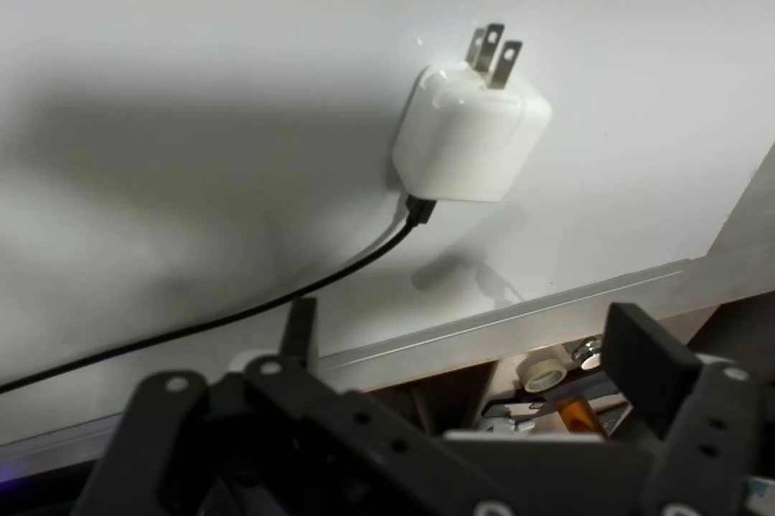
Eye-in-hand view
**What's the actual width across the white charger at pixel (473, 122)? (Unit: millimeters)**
48 mm

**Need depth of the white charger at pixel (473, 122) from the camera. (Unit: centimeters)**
17.9 cm

